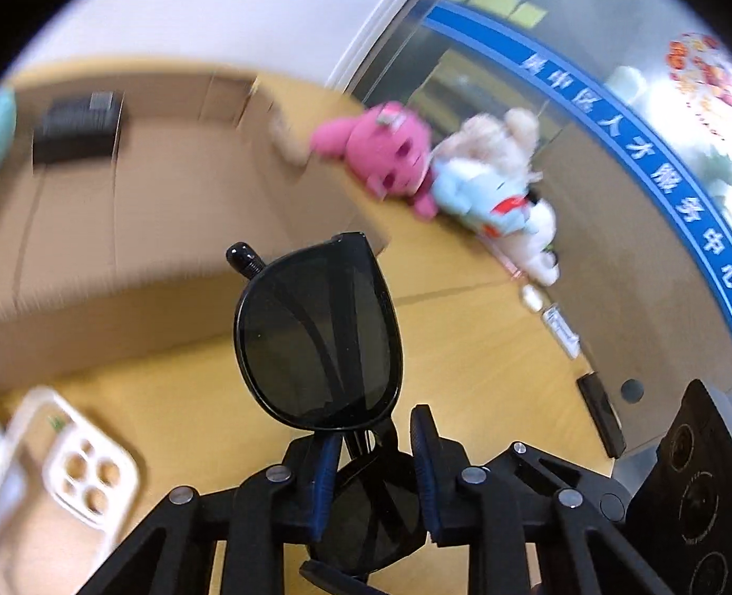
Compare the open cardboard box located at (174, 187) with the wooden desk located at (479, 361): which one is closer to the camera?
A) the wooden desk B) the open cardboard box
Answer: B
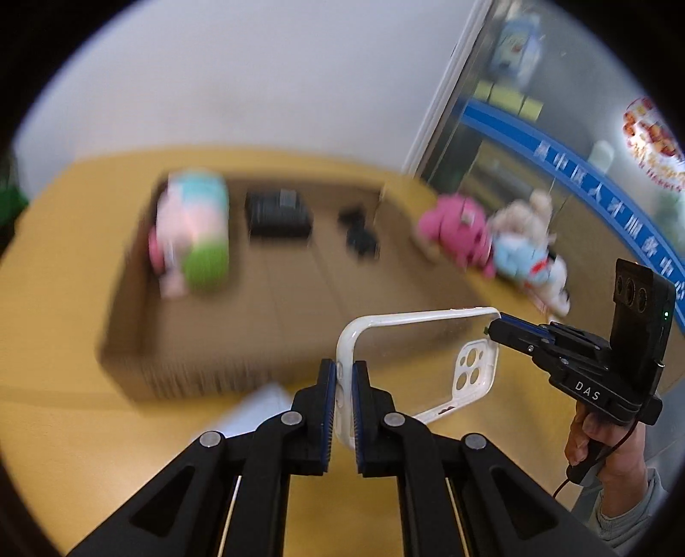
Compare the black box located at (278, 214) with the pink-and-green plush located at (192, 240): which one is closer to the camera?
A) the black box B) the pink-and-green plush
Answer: B
